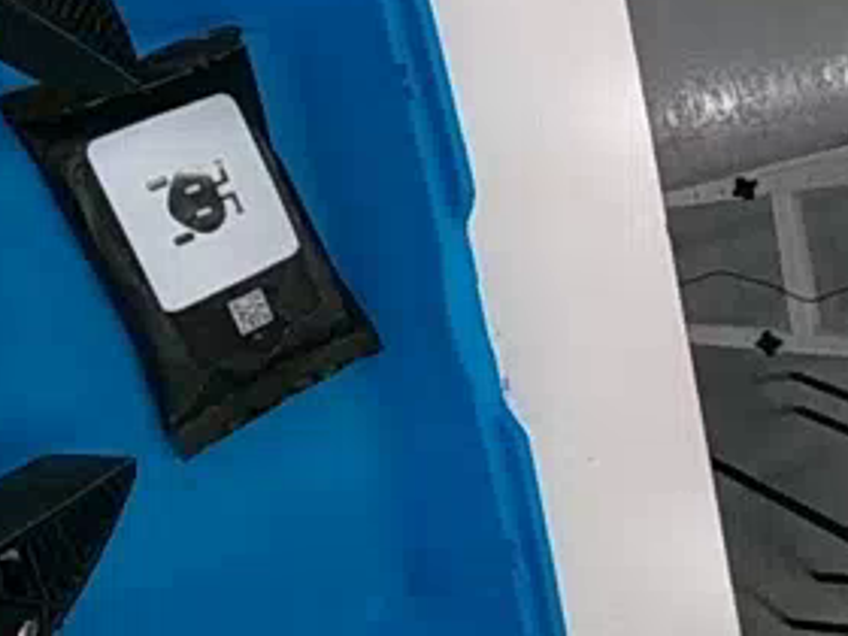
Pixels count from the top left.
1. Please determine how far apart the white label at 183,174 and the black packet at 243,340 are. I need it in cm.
They're about 6.6 cm apart.
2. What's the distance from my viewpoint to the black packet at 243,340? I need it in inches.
Depth: 9.8 in.
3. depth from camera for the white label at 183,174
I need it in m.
0.239 m or so.
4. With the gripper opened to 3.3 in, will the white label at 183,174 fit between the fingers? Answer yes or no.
Yes.
